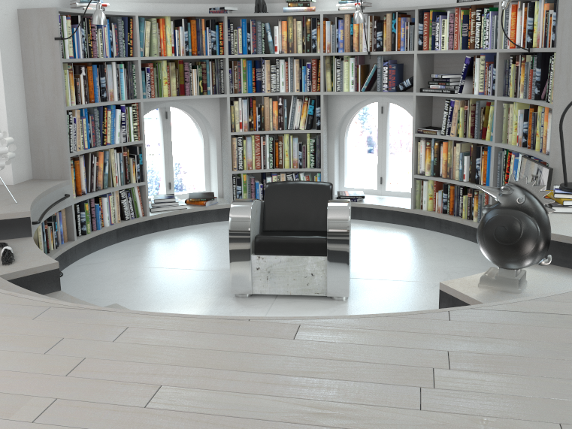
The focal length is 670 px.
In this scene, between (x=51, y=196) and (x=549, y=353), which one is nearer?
(x=549, y=353)

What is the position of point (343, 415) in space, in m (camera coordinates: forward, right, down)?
(1.84, 0.16, 0.55)

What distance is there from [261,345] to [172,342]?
12.2 inches

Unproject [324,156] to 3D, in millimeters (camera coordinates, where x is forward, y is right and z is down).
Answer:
(6768, 388, -589)

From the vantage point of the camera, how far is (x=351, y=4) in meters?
6.32

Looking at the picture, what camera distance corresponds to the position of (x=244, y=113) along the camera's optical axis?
261 inches

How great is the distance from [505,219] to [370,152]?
2664cm

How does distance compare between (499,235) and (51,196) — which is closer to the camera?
(499,235)

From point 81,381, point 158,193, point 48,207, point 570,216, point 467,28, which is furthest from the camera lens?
point 158,193

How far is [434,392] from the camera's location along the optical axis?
196 centimetres

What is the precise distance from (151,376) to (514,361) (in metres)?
1.14

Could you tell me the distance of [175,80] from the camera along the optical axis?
632 cm

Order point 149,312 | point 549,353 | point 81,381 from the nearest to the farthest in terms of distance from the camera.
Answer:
point 81,381
point 549,353
point 149,312

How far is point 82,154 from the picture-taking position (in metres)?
5.59

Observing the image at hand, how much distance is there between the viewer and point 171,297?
469cm

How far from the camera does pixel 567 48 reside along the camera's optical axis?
4440 millimetres

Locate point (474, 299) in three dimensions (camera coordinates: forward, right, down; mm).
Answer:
(3161, 879, 395)

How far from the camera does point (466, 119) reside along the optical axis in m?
5.85

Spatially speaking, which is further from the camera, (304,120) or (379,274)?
(304,120)

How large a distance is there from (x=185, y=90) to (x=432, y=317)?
4.48 m

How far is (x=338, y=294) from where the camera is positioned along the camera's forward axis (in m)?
4.56

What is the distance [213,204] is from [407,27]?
2.54 metres

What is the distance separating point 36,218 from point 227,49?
266 centimetres
